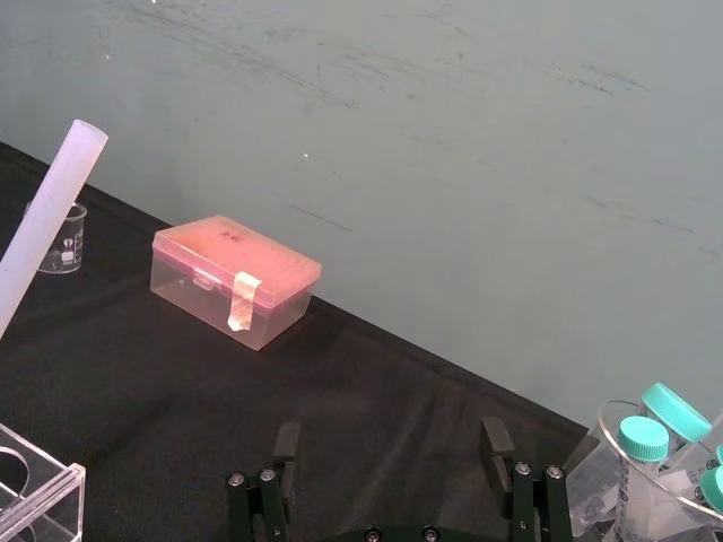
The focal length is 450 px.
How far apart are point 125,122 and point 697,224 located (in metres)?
0.92

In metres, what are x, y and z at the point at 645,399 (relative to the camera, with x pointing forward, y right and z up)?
(0.257, 0.163, -0.070)

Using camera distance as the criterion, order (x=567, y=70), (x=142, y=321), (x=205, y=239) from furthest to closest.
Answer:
(x=567, y=70) > (x=205, y=239) > (x=142, y=321)

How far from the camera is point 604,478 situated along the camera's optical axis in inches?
9.30

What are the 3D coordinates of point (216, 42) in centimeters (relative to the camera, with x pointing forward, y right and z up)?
(69.5, -23.6, 37.2)

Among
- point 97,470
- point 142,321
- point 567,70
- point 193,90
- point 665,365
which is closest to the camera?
point 97,470

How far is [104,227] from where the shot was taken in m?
0.44

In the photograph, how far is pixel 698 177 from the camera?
0.55 meters

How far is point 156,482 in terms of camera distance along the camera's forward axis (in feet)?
0.77

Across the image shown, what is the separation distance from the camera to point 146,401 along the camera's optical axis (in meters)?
0.28

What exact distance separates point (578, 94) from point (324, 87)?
1.151 ft

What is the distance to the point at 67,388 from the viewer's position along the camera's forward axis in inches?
10.54

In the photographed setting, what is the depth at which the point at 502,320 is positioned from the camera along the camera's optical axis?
2.262 feet

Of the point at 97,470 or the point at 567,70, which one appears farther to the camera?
the point at 567,70

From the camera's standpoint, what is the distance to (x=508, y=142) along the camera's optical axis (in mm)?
604

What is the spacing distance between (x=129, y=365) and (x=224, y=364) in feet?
0.21

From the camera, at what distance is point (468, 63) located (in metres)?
0.59

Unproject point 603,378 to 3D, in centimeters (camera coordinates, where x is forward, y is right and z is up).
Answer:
(66.7, 35.9, -15.2)

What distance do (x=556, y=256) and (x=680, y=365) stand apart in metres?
0.23

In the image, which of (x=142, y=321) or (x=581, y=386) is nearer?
(x=142, y=321)

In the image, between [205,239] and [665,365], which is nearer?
[205,239]

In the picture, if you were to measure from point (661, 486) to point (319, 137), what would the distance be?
61.5cm

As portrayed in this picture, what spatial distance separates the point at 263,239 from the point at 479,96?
1.234 ft
